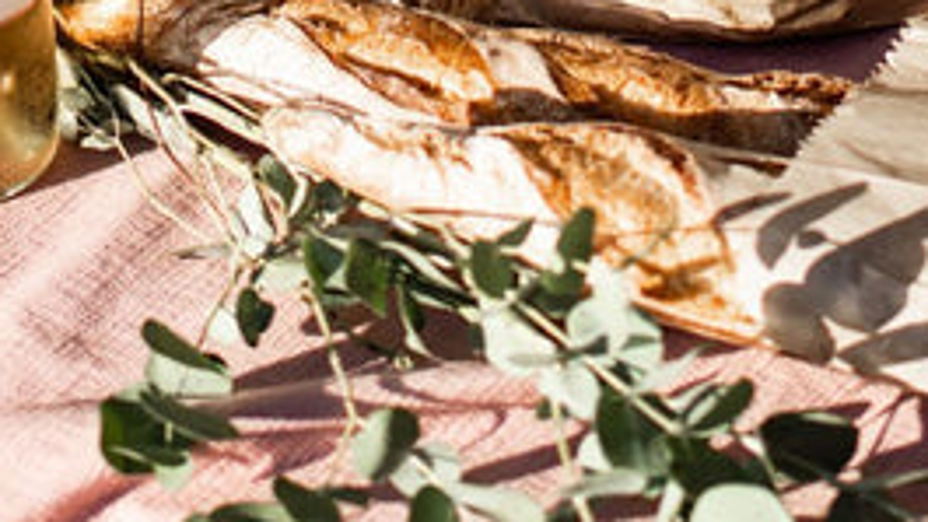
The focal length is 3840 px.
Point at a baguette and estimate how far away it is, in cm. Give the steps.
Position in the image: (453, 71)
Edges: (61, 22), (824, 113)
Span in pixels = sqrt((824 - 61)^2 + (113 - 22)^2) = 768 px
Actual span ≈ 25.7 cm
Depth = focal length * actual span / span in pixels = 3840 * 25.7 / 768 = 128.5 cm
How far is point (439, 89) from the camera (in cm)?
128.1
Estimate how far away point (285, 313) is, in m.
1.26
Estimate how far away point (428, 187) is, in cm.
123.2
